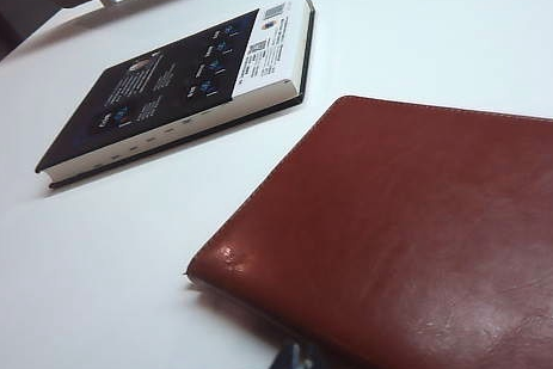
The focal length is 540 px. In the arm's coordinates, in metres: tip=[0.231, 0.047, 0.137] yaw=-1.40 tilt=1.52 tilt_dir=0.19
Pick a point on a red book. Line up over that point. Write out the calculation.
Red book: at (484, 254)
Going straight down, the gripper lands: below the image
Error right in the image ≈ 0.023 m
Error up in the image ≈ 0.096 m
Image right, in the arm's axes = (cos(yaw), sin(yaw)) = (cos(-1.40), sin(-1.40)) = (0.170, -0.985)
Image up, in the arm's axes = (-sin(yaw), cos(yaw)) = (0.985, 0.170)
Move = error right × image right + error up × image up = 0.023 × (0.170, -0.985) + 0.096 × (0.985, 0.170) = (0.098, -0.006) m
Goal = tip + move = (0.231, 0.047) + (0.098, -0.006) = (0.329, 0.041) m
Distance to move = √(0.098² + (-0.006)²) = 0.098 m
Lined up already (within 0.02 m)? 0.098 ≥ 0.02, so no
